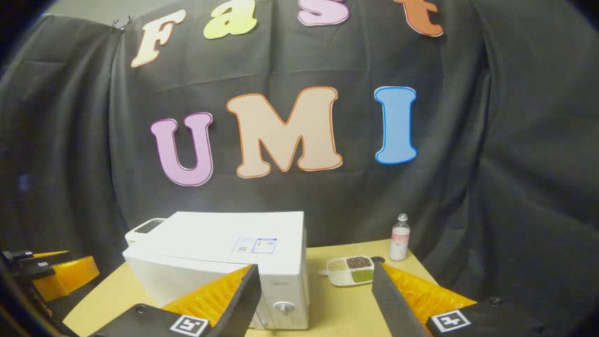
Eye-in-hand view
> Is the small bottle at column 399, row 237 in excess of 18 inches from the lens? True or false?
True.
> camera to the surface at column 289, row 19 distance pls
The depth is 0.652 metres.
